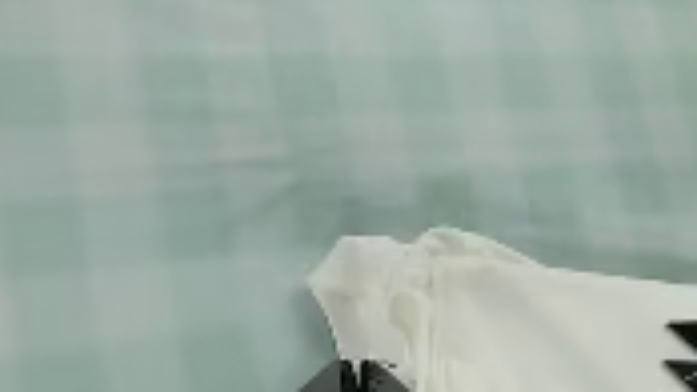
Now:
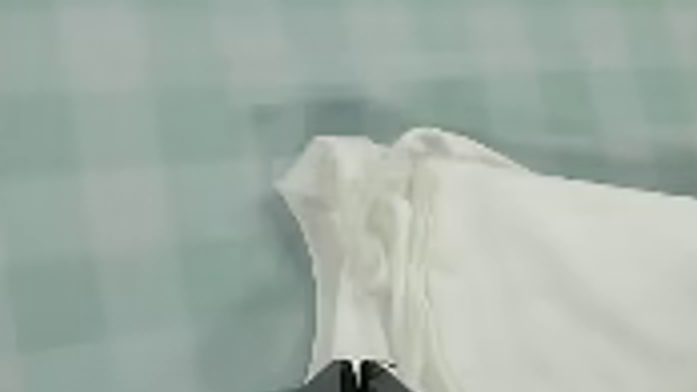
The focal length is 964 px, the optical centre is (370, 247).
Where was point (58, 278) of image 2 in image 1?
[67, 371]
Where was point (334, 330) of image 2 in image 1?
out of view
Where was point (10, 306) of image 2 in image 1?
out of view
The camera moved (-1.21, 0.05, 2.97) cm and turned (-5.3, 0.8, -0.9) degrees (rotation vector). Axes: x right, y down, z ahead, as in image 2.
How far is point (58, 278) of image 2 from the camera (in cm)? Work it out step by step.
Same point in image 1: (67, 371)
Lens distortion: small
With the camera's turn undone = (67, 371) rotated by (5.3, -0.8, 0.9) degrees = (53, 277)
Parallax in x = 53 - 58 = -5 px, too small to triangulate
Depth by eye ≈ 43.2 cm
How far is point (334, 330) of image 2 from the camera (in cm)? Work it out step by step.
Same point in image 1: out of view, so can't triangulate
Depth by eye ≈ 48.2 cm
